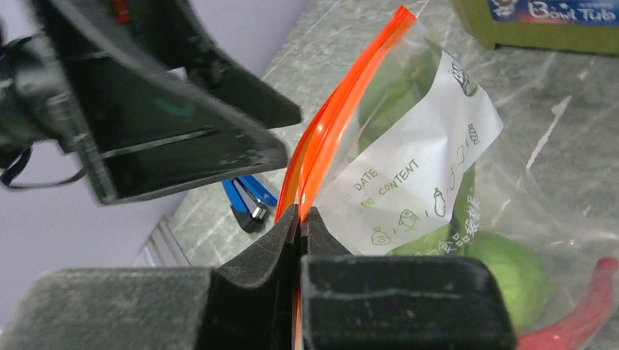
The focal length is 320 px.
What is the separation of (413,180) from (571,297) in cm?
19.7

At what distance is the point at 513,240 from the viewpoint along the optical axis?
0.278 metres

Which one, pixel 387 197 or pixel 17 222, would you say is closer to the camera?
pixel 387 197

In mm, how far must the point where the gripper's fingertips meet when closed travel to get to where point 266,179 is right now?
365

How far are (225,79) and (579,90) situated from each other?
0.319 meters

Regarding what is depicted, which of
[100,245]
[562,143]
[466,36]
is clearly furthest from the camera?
[100,245]

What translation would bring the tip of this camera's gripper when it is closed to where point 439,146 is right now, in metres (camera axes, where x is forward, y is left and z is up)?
(0.006, -0.067, 0.032)

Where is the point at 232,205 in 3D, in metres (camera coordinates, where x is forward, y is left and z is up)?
(0.492, 0.129, -0.050)

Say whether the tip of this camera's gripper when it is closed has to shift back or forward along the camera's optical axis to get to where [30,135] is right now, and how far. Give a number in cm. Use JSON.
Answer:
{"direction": "forward", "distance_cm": 2.3}

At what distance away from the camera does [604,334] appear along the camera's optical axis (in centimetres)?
22.5

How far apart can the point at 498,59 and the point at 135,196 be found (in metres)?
0.383

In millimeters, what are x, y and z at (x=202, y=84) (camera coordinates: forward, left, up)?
(222, 79, 62)

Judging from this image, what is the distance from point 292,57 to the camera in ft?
1.982

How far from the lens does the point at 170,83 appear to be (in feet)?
0.427

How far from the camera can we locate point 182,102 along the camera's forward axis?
13.8cm

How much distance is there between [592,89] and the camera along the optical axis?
28.8 cm

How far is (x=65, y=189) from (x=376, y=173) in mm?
585

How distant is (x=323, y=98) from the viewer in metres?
0.504

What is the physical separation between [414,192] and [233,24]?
22.24 inches

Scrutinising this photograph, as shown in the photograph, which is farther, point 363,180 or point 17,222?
point 17,222

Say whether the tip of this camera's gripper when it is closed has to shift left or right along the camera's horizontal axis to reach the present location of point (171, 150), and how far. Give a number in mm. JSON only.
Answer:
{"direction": "left", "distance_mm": 61}

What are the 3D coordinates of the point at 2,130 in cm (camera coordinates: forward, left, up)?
(16.8, 16.8, 2.3)

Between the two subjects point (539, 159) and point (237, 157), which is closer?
point (237, 157)

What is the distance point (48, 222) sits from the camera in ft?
1.725

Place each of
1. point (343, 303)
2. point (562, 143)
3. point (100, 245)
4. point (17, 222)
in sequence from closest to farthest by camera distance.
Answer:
1. point (343, 303)
2. point (562, 143)
3. point (17, 222)
4. point (100, 245)

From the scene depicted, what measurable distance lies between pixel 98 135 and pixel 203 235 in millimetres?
449

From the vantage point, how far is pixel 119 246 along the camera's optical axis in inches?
24.61
